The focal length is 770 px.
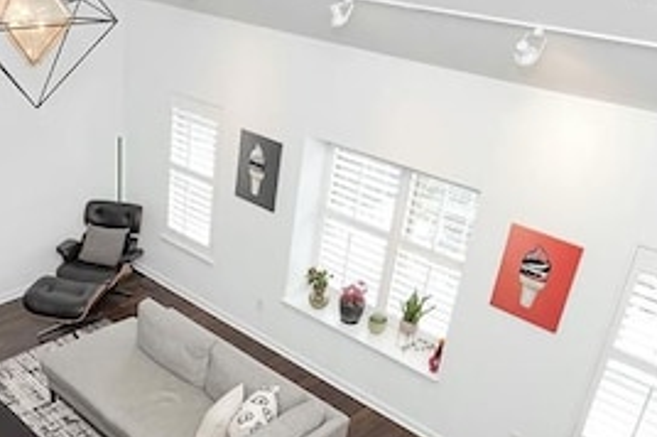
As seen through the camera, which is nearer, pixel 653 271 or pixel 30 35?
pixel 30 35

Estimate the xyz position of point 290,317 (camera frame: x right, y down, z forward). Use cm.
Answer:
(-35, 88, 673)

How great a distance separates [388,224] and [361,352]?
41.1 inches

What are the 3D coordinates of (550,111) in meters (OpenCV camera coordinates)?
(1.28, -0.61, 5.05)

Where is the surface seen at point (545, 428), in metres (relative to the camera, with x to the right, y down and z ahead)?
(1.44, 1.44, 5.42)

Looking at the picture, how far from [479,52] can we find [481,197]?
3.18ft

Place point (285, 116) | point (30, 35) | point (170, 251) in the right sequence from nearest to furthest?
point (30, 35), point (285, 116), point (170, 251)

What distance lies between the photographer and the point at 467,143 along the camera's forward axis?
544 centimetres

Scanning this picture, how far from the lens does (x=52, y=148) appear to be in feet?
23.2

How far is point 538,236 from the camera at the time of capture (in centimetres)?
523

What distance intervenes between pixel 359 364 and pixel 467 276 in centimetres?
126

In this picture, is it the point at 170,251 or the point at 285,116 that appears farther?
the point at 170,251

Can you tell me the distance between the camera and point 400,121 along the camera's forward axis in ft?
18.8

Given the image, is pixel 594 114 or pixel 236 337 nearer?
pixel 594 114

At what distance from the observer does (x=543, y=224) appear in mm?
5209

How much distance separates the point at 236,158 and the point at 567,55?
3.01 m

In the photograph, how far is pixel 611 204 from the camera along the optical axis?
493 centimetres

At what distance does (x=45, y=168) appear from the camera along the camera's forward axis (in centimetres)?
706

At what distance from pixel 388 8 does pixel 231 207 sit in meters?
2.57

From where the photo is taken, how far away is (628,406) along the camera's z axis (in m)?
5.11

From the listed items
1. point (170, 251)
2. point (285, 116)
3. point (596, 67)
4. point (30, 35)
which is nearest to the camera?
point (30, 35)

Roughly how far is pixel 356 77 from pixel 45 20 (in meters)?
2.73

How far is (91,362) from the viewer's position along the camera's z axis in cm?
556
